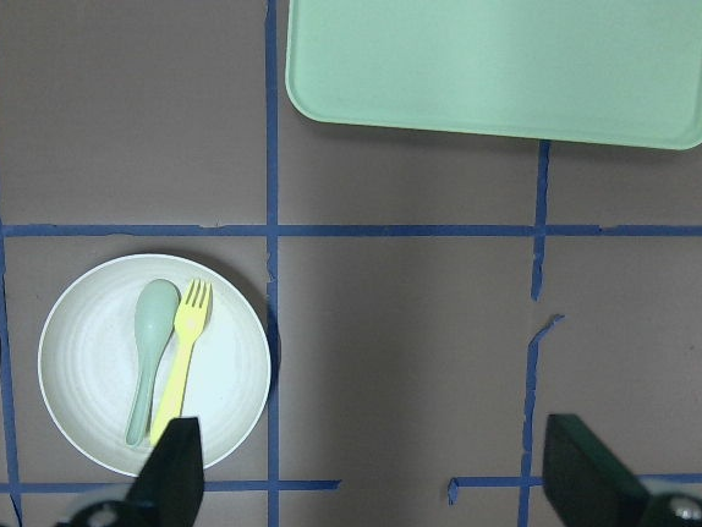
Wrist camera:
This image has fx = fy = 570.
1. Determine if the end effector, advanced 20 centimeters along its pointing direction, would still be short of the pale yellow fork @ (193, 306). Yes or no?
yes
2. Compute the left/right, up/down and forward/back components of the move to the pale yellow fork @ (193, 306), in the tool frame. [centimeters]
13.5 centimeters left, then 4.1 centimeters down, then 32.3 centimeters forward.
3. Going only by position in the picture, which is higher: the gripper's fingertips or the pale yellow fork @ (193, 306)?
The pale yellow fork @ (193, 306).
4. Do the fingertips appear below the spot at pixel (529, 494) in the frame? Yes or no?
No.
